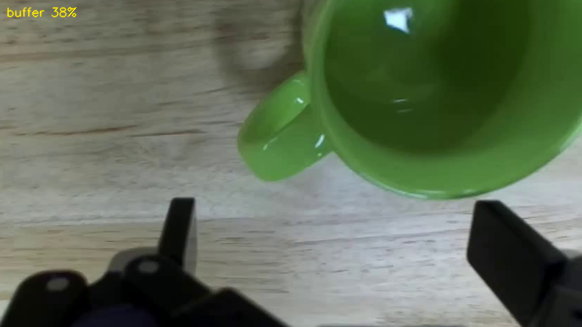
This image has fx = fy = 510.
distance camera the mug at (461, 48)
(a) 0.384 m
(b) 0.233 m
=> b
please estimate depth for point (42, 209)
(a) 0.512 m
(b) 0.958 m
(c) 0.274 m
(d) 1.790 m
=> c
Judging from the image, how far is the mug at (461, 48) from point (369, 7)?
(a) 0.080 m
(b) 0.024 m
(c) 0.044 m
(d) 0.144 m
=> c
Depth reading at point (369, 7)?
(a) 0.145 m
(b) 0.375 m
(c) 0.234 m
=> c
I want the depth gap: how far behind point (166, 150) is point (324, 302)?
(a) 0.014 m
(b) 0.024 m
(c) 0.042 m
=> c
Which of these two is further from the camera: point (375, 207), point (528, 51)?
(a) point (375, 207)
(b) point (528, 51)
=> a
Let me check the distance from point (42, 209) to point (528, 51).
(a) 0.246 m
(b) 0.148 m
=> a
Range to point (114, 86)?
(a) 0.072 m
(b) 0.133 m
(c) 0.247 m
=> c
